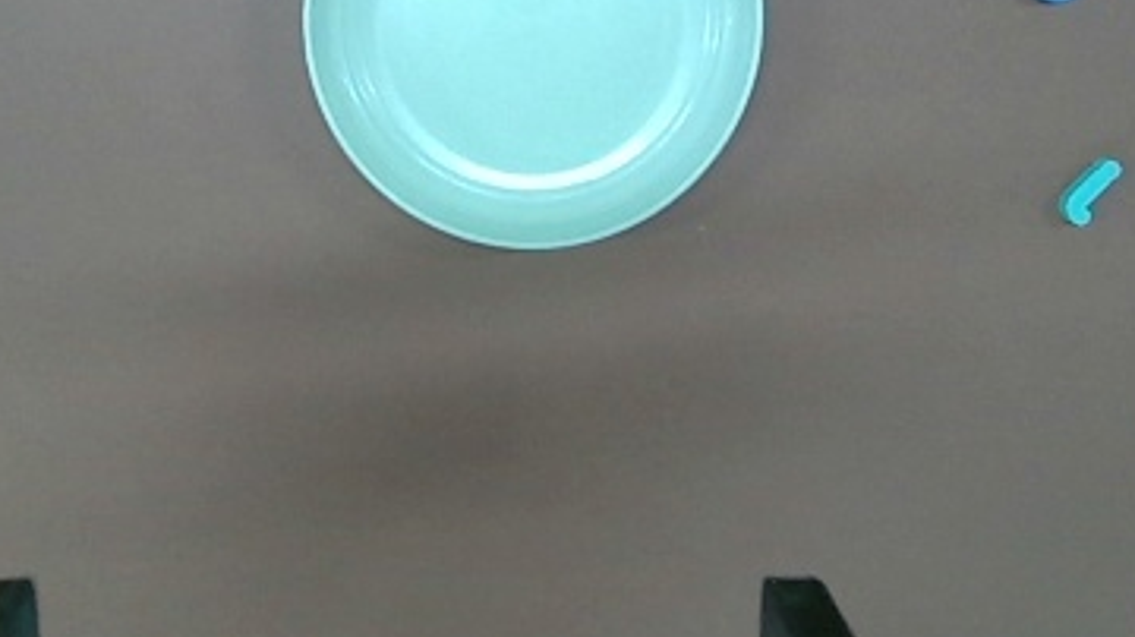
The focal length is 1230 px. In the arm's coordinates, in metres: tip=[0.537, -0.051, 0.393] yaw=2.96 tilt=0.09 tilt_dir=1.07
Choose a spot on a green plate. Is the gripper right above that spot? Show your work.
Green plate: at (534, 17)
Going straight down, the gripper lands at: (480, 133)
Offset right in the image ≈ 0.025 m
Offset up in the image ≈ 0.051 m
Image right, in the arm's axes = (cos(yaw), sin(yaw)) = (cos(2.96), sin(2.96)) = (-0.984, 0.181)
Image up, in the arm's axes = (-sin(yaw), cos(yaw)) = (-0.181, -0.984)
Move = offset right * image right + offset up * image up = 0.025 * (-0.984, 0.181) + 0.051 * (-0.181, -0.984) = (-0.034, -0.046) m
New position = tip + move = (0.537, -0.051) + (-0.034, -0.046) = (0.503, -0.097) m
Length of the move = sqrt((-0.034)^2 + (-0.046)^2) = 0.057 m
Lined up (within 0.02 m)? 0.057 >= 0.02, so no
